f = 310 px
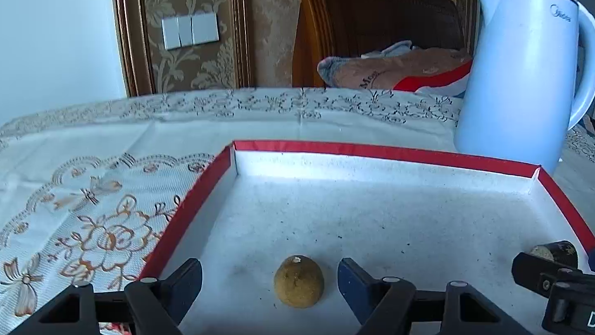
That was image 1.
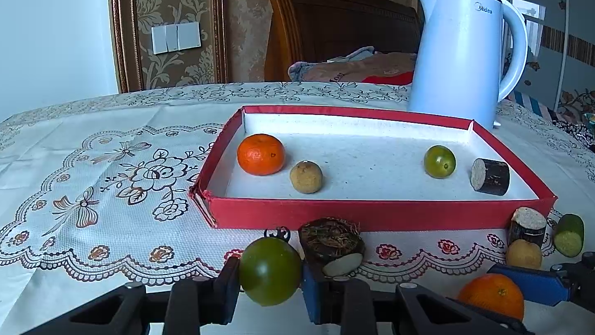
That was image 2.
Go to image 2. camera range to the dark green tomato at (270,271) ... 13.6 centimeters
